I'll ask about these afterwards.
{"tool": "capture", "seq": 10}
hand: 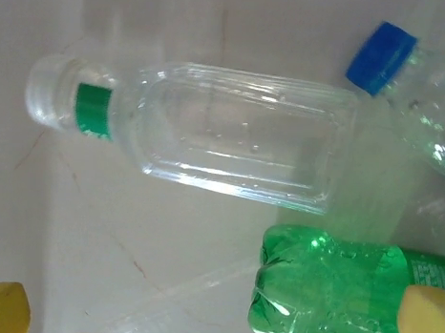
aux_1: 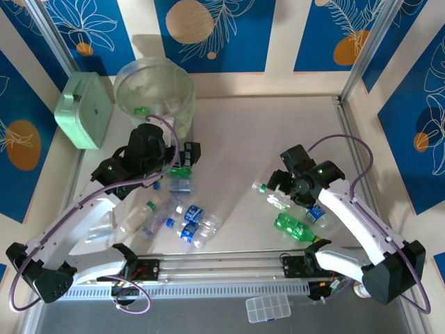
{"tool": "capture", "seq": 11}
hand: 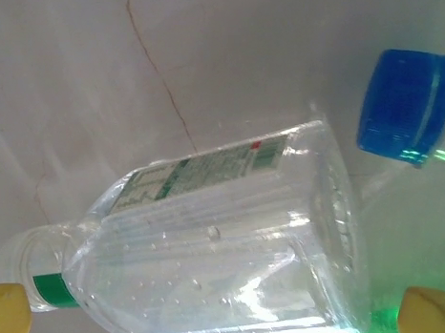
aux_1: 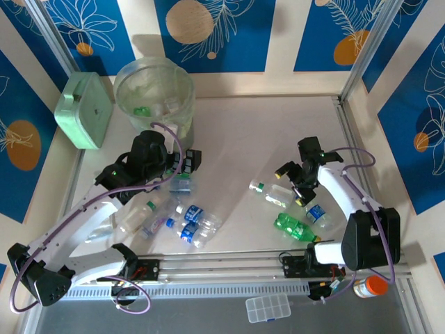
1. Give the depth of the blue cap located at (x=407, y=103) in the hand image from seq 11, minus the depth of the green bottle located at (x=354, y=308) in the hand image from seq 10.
-7.9cm.
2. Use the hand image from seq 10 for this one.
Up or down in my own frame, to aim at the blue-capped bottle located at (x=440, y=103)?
Up.
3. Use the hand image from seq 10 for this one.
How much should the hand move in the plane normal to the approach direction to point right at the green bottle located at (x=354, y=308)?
Right: 6.6cm / down: 6.3cm.
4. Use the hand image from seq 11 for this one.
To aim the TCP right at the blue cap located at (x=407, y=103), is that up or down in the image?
Up.
